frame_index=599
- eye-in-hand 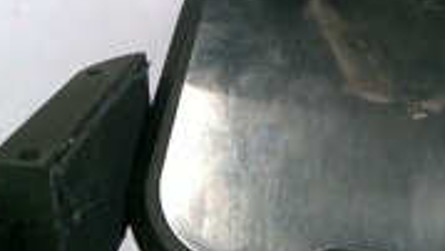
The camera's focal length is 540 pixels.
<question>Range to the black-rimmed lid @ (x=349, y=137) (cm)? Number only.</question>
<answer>8.9</answer>
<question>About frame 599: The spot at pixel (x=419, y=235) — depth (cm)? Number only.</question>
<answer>8.1</answer>
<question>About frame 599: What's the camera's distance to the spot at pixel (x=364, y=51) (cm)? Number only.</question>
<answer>9.7</answer>
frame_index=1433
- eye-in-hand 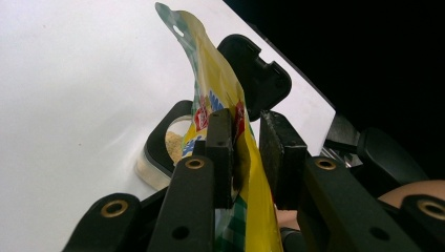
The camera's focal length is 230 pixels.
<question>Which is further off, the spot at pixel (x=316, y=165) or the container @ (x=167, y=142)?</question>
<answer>container @ (x=167, y=142)</answer>
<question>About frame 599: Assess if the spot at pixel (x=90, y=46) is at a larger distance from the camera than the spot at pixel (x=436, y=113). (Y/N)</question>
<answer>Y</answer>
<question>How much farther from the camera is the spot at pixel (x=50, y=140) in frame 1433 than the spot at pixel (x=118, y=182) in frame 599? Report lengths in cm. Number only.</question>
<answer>14.3</answer>
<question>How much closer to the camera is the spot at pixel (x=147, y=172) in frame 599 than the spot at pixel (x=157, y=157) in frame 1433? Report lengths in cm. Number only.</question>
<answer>10.7</answer>
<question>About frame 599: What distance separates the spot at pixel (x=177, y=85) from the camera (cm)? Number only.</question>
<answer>9.4</answer>
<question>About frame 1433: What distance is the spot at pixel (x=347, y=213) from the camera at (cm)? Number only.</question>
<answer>5.4</answer>
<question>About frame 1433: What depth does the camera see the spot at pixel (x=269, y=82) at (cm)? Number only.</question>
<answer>19.7</answer>
